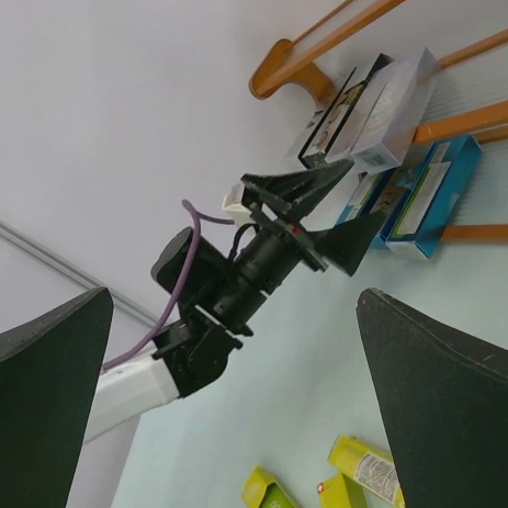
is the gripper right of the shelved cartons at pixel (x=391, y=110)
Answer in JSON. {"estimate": false}
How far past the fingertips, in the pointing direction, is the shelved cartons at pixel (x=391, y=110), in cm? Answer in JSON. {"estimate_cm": 33.0}
